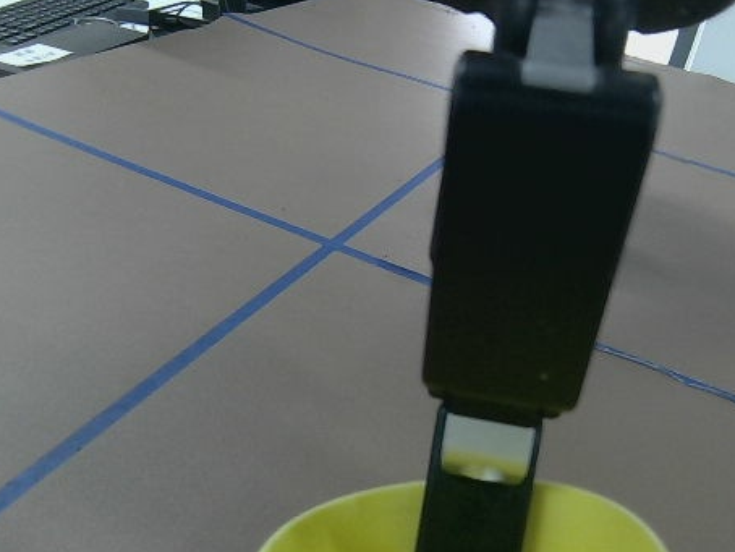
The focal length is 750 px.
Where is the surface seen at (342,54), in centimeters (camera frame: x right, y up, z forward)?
(-3.1, 27.5, 94.4)

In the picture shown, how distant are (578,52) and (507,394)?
6.0 cm

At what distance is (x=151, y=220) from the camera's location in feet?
1.79

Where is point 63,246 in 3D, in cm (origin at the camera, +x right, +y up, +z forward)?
(-19.9, 1.9, 50.4)

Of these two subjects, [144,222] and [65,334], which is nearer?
[65,334]

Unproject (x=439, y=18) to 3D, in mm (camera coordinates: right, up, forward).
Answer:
(112, 397, 1167)

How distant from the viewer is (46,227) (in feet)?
1.71

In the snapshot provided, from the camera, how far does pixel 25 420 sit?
371mm

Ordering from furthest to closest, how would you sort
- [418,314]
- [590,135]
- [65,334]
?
1. [418,314]
2. [65,334]
3. [590,135]

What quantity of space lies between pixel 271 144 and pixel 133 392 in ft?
1.13

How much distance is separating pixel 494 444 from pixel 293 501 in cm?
22.1

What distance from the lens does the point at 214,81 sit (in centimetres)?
80.2

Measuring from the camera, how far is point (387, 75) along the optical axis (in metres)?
0.90

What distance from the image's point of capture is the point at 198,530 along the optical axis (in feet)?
1.08

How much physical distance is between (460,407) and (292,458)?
0.777ft

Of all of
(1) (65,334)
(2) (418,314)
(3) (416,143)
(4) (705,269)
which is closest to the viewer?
(1) (65,334)

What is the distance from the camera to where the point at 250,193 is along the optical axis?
1.977 ft

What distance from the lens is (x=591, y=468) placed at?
1.269 feet

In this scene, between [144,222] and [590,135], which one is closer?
[590,135]

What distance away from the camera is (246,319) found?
46.3 cm

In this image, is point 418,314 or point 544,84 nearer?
point 544,84

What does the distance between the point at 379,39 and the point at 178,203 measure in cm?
54.6

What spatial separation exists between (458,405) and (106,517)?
23.6cm
